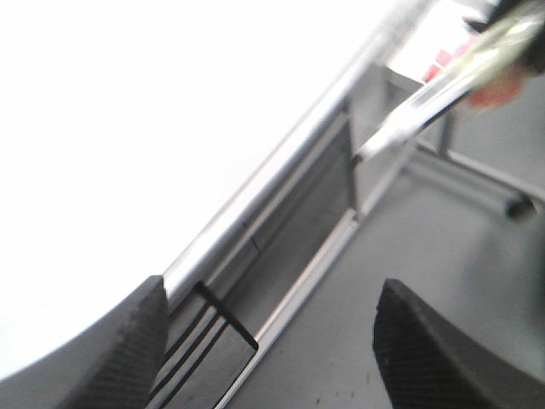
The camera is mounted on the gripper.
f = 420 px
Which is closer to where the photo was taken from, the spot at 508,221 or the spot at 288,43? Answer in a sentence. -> In the comparison between the spot at 508,221 and the spot at 288,43, the closer to the camera is the spot at 288,43.
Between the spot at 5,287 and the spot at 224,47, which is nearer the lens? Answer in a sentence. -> Comparing the spot at 224,47 and the spot at 5,287, the smaller distance from the camera belongs to the spot at 5,287.
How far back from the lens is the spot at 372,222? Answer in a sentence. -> The scene depth at the spot at 372,222 is 125.0 centimeters.
